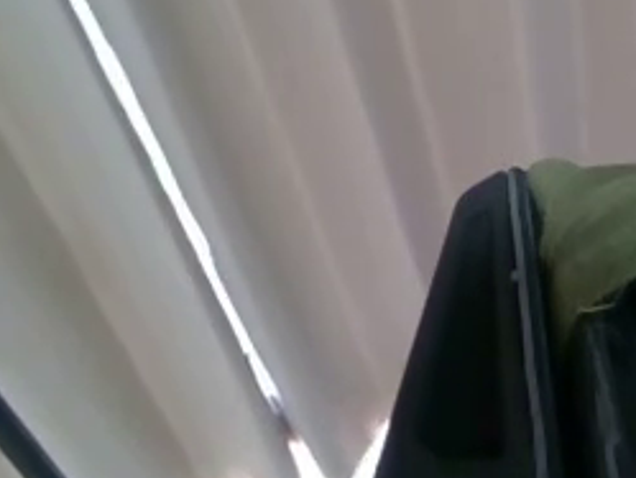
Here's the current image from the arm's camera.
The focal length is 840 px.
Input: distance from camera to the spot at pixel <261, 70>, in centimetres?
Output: 82.5 centimetres.
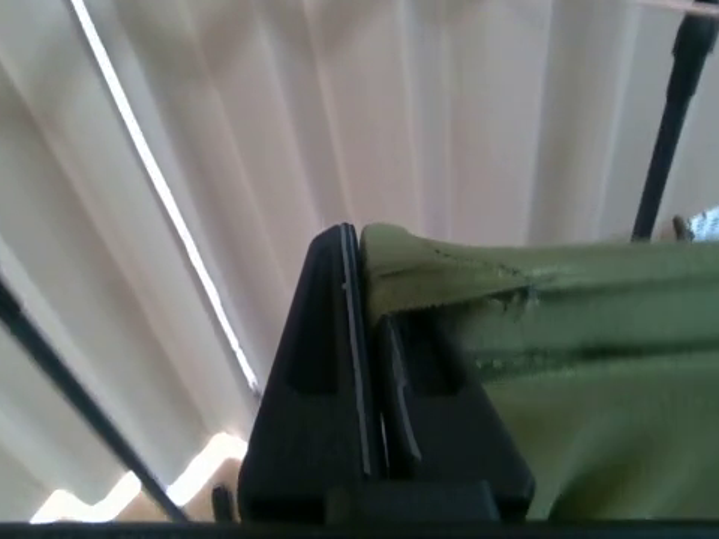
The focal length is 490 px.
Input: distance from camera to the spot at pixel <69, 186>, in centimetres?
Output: 65.8 centimetres.
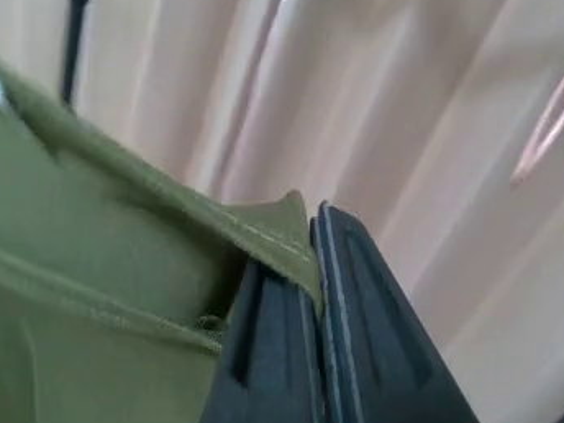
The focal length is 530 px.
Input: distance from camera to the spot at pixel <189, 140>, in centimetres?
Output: 96.4 centimetres.
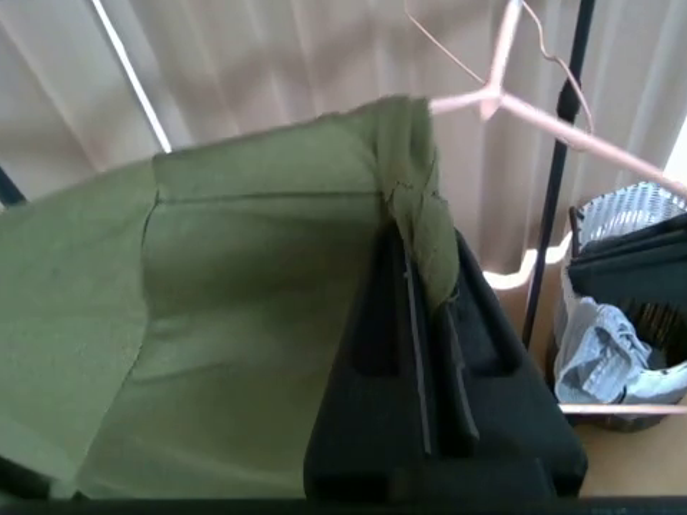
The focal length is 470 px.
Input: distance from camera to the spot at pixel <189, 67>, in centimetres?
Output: 74.3 centimetres.
